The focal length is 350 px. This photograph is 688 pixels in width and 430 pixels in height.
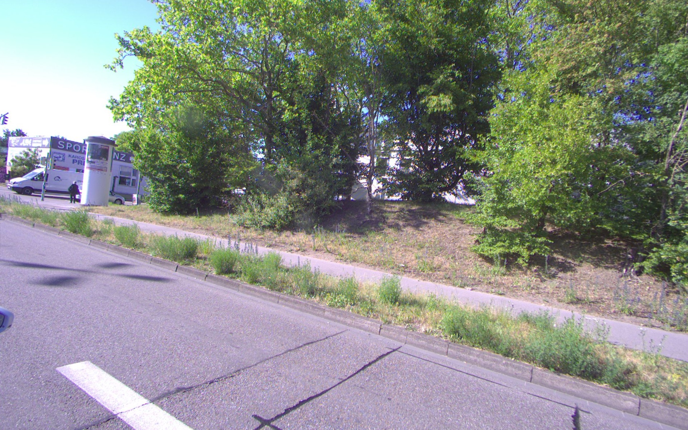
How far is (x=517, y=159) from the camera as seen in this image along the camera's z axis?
9279 mm

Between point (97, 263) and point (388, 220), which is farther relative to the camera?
point (388, 220)

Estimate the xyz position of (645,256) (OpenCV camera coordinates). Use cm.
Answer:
(672, 69, 793)

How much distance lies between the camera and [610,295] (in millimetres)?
8089

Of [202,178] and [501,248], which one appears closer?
[501,248]

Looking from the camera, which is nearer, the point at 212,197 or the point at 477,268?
the point at 477,268

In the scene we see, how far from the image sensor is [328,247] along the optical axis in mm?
11714

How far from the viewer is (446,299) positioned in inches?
247

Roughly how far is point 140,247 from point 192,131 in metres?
9.14

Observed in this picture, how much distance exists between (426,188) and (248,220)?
729 centimetres

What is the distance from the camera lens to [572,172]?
797cm

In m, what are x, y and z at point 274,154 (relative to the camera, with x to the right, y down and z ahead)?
(-3.47, -3.27, 17.26)

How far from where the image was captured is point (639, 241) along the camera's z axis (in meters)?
10.1

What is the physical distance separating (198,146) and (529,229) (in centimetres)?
1443

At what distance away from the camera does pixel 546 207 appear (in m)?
10.4

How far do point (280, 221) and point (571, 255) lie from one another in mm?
9735

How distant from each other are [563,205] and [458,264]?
3028 mm

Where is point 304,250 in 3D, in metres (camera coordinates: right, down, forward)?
(-1.37, 0.81, 11.62)

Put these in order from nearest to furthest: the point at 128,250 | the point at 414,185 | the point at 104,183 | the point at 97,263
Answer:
the point at 97,263, the point at 128,250, the point at 414,185, the point at 104,183

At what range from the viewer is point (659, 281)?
27.4ft

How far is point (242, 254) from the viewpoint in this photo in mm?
9051

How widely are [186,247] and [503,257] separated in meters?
8.34

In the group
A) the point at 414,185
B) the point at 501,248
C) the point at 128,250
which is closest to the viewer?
the point at 128,250
